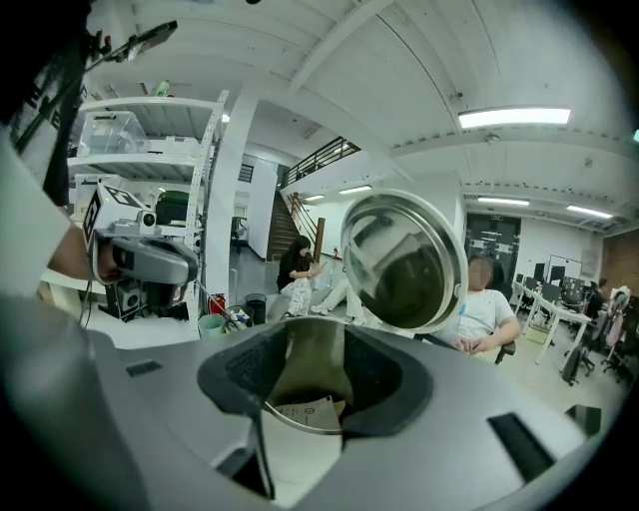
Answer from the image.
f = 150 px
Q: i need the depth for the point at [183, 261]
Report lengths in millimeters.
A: 116 millimeters
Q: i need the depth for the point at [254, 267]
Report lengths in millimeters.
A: 3083 millimeters
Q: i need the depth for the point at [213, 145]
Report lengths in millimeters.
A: 1096 millimeters
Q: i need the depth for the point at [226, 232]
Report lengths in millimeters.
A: 1222 millimeters
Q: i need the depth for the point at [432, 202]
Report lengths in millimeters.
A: 2829 millimeters
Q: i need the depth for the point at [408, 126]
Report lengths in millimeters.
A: 1642 millimeters
